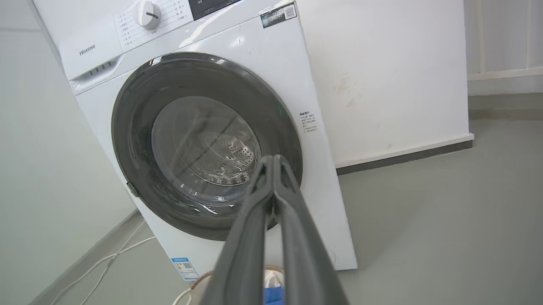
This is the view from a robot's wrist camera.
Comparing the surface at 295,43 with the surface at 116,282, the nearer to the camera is the surface at 295,43.
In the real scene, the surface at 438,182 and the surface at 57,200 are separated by 1.779 metres, point to point.
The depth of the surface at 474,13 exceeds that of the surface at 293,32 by 0.625 metres.
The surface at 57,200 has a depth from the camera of 1.009 metres.
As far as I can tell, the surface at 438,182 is 0.856 metres from the camera.
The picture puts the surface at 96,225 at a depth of 1.155 metres.
